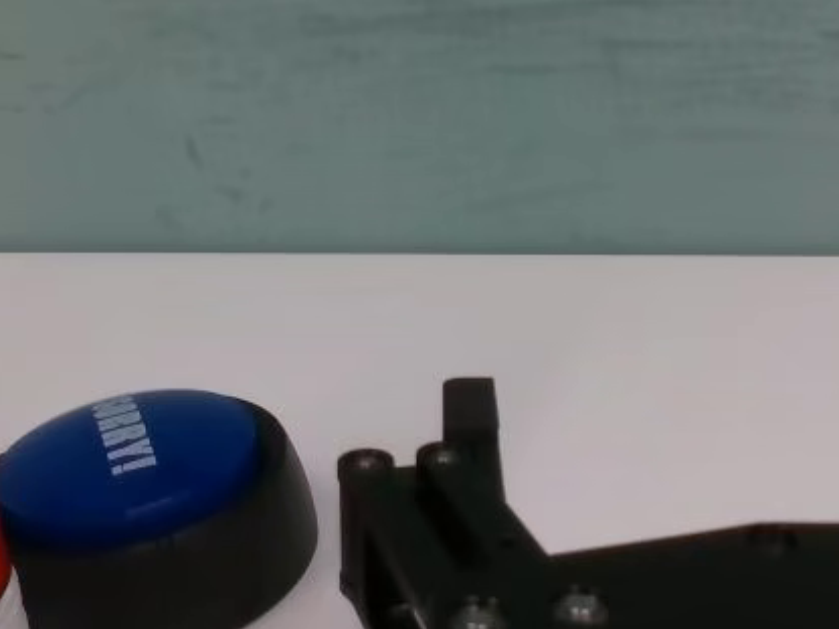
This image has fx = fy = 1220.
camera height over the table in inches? about 7.2 inches
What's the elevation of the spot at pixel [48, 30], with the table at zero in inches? about 4.0 inches
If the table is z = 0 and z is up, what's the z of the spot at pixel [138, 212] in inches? about 0.7 inches
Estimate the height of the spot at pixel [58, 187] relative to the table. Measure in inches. about 1.2 inches
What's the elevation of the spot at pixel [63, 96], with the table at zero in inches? about 2.8 inches
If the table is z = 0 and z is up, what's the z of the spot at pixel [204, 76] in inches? about 3.1 inches
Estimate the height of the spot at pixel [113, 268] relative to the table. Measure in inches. about 0.0 inches
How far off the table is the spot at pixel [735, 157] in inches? about 1.5 inches
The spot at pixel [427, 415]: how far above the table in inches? about 0.0 inches
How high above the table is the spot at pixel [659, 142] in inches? about 1.8 inches
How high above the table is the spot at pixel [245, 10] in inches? about 4.2 inches
